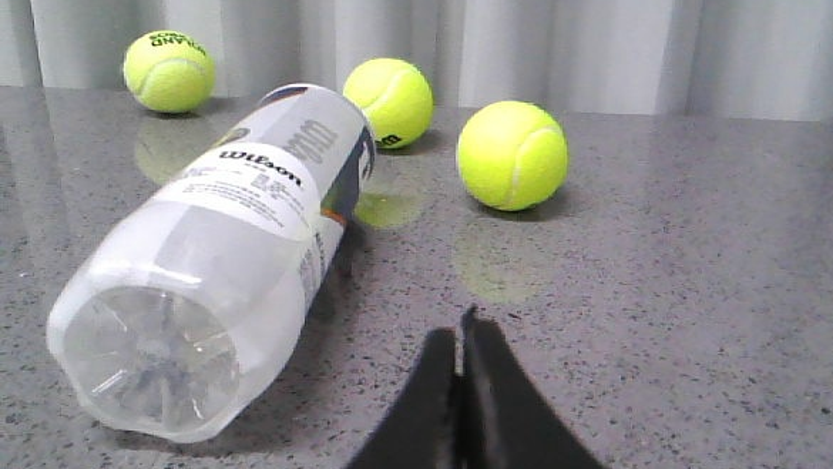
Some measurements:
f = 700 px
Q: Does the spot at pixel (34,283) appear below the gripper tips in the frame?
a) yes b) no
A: b
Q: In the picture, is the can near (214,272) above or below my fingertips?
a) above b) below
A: a
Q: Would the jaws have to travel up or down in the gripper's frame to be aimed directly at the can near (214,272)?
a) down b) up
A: a
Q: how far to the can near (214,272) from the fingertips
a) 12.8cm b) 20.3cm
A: a
